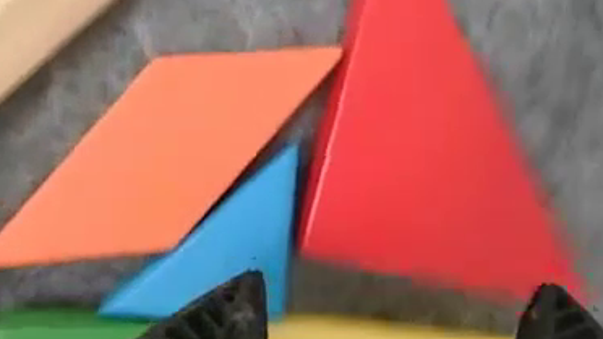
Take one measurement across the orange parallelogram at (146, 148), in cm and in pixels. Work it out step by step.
True span ≈ 2.6 cm
Edge pixels: (106, 112), (211, 205)
Apparent span = √((211 - 106)² + (205 - 112)²) = 140 px
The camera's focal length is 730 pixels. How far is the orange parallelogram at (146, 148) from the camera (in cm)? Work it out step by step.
Distance from the camera = focal length × true span / apparent span = 730 × 2.6 / 140 = 13.6 cm
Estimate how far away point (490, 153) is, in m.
0.15
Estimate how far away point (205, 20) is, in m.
0.14
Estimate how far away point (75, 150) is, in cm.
13.2
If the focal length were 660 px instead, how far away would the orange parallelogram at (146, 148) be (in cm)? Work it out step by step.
Distance from the camera = focal length × true span / apparent span = 660 × 2.6 / 140 = 12.3 cm
